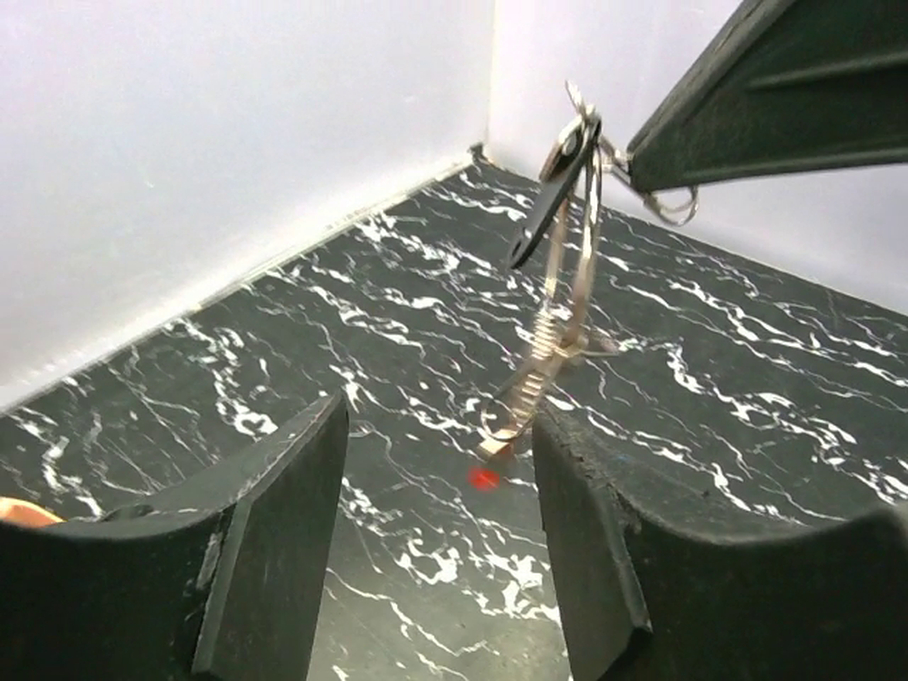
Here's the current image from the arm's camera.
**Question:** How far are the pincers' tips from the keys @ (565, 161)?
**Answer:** Estimated at 3.2 in.

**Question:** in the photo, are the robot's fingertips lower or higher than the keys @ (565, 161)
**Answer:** The robot's fingertips are lower in the photo.

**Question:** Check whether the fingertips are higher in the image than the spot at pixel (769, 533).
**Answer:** Yes.

